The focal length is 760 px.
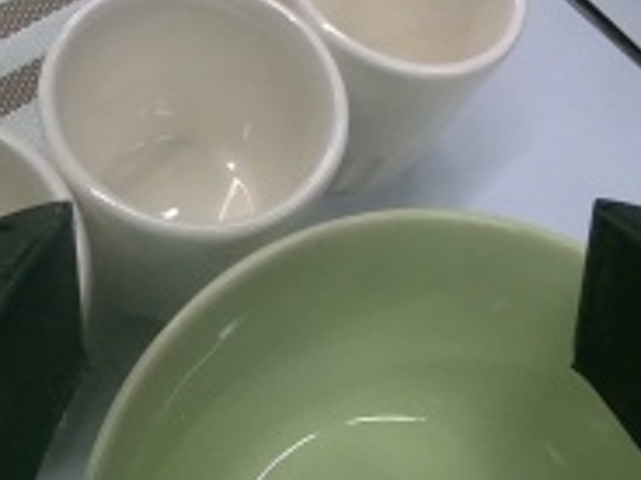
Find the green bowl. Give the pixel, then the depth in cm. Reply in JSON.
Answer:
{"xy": [391, 464], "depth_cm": 17.4}

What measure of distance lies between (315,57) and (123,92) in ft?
0.164

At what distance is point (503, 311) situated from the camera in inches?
6.22

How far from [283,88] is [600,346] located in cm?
10.1

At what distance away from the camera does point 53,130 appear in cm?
13.9

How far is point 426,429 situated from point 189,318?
0.251 feet

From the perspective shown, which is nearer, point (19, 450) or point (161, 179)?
point (19, 450)

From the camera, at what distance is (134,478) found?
0.121m

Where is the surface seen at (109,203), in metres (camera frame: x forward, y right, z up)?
(0.137, -0.039, 0.007)

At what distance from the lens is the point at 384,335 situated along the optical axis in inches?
6.38

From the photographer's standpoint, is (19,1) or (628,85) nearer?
(19,1)

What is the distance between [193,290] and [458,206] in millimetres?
103

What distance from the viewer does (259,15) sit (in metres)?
0.165

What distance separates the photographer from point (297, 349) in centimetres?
15.3

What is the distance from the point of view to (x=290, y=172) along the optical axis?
7.21 inches

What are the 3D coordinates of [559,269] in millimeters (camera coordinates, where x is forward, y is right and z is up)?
(148, 45, -5)

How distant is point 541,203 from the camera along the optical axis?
251 mm

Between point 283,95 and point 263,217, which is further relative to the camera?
point 283,95
